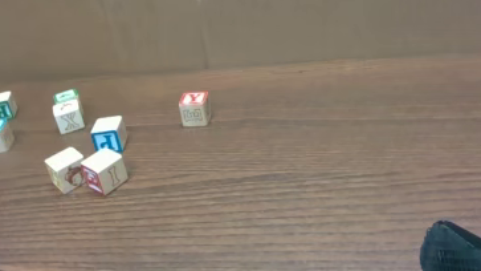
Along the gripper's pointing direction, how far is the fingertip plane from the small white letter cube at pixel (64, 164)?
28.1 cm.

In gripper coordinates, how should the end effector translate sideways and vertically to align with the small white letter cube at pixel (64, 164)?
Left 15.4 cm; down 17.8 cm.

